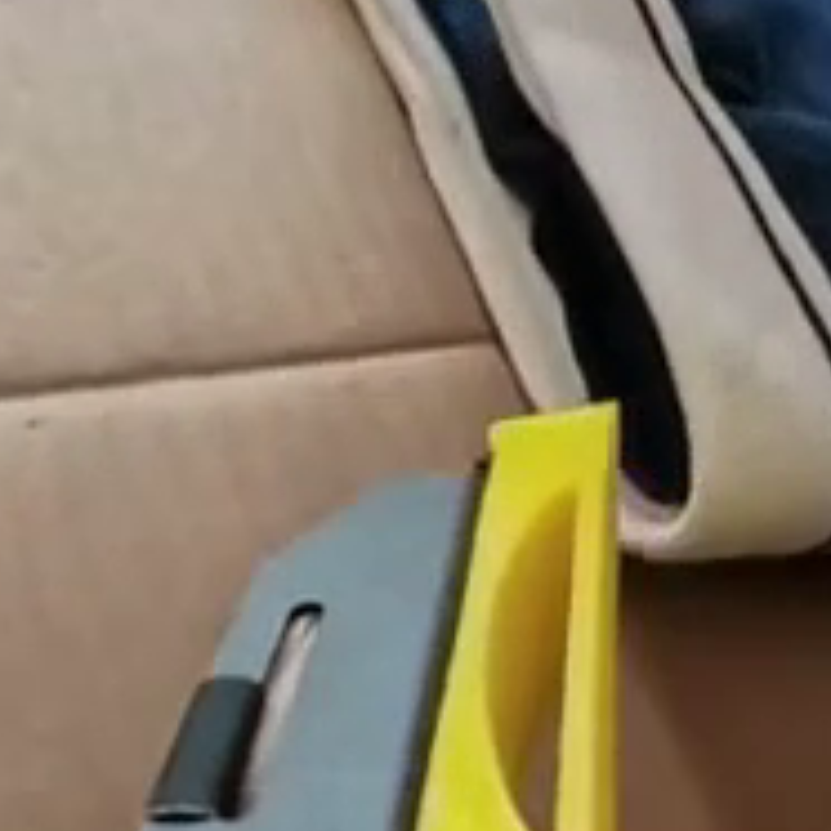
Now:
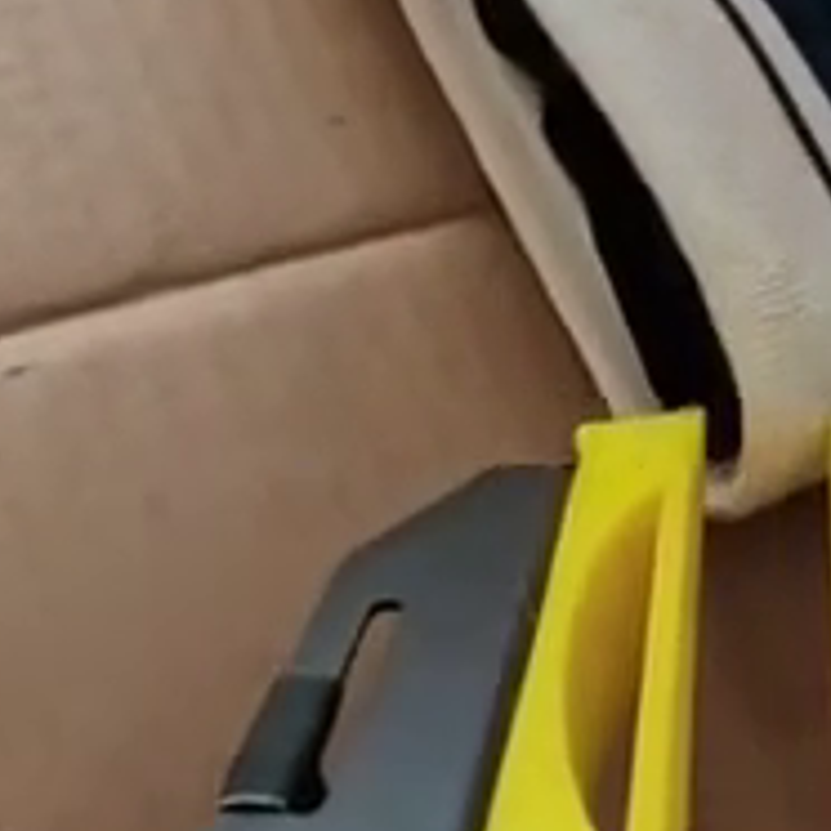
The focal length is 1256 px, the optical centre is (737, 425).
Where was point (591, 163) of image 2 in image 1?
[572, 258]
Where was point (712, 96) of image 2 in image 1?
[680, 211]
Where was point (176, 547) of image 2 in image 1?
[168, 586]
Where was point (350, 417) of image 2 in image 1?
[345, 497]
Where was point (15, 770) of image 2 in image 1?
out of view
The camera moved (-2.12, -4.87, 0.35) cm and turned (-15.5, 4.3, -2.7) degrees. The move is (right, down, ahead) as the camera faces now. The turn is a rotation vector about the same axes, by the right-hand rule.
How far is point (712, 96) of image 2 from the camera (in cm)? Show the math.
In image 1: (680, 211)
Lens distortion: small
With the camera's turn undone = (680, 211) rotated by (15.5, -4.3, 2.7) degrees = (595, -173)
Shift in y = -173 - 96 = -269 px
Pixels from centre = -173 - 425 = -598 px
Depth = (focal length * move down - pixels from centre * move ahead) / shift = (1256 * (-4.87) - (-598) * 0.35) / (-269) = (-6116.72 - (-209.3)) / (-269) = -5907.42 / (-269) = 22.0 cm
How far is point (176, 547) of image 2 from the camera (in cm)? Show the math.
In image 1: (168, 586)
Lens distortion: too large to triangulate
Depth by eye ≈ 18.2 cm
